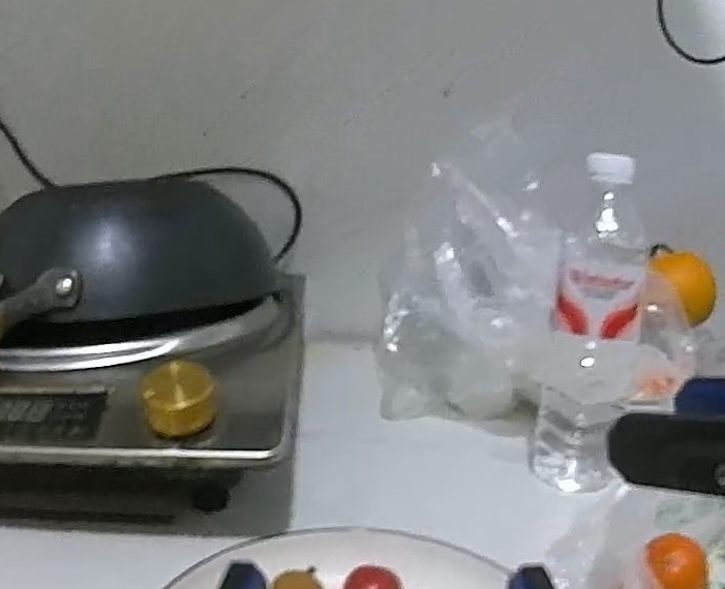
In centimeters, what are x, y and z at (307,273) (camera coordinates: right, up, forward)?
(-6.4, 2.6, 74.6)

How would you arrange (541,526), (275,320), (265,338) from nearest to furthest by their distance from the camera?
(541,526), (265,338), (275,320)

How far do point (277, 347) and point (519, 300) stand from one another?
17.8 cm

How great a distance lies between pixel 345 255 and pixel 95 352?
0.40 m

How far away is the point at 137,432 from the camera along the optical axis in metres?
0.31

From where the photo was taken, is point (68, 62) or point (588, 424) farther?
point (68, 62)

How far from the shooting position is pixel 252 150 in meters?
0.72

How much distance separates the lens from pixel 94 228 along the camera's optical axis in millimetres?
449

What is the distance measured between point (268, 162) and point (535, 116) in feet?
1.03

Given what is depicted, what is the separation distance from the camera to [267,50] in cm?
69.4

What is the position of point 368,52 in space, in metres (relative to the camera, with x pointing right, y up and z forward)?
(0.006, 0.283, 0.698)

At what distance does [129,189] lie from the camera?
0.48 meters

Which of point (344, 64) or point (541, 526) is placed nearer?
point (541, 526)

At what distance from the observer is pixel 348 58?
0.70m

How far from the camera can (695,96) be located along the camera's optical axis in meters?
0.70

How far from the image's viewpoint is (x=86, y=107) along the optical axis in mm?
699

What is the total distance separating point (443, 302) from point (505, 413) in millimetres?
119

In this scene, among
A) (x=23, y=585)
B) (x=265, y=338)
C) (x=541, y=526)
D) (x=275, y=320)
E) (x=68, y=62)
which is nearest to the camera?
(x=23, y=585)

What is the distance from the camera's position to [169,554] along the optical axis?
313 millimetres

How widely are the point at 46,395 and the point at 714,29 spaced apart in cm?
83.5

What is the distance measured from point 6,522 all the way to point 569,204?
0.67 metres

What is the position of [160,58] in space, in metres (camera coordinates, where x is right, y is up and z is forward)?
(-0.235, 0.289, 0.692)
